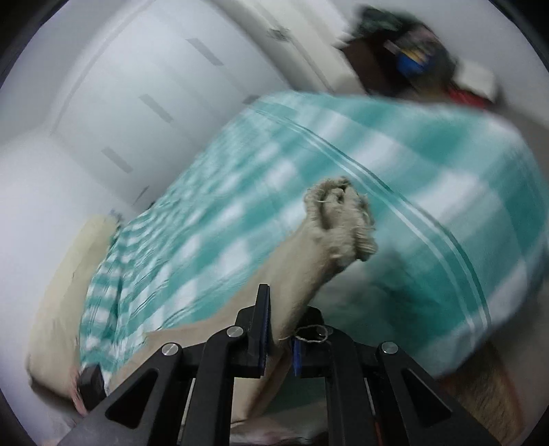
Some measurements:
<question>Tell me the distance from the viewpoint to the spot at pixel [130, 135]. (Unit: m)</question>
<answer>1.699</answer>
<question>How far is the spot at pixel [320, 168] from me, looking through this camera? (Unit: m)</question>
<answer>0.399</answer>
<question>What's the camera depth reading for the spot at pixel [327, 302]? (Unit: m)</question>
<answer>0.246</answer>
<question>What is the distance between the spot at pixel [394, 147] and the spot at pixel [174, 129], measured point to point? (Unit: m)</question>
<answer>2.229</answer>
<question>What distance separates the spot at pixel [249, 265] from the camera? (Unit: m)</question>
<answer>0.379</answer>
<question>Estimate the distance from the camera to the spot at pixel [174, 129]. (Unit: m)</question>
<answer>1.839</answer>
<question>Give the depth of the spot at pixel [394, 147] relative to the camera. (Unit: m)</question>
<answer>0.285</answer>
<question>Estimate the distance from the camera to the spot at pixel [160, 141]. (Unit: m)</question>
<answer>1.859</answer>
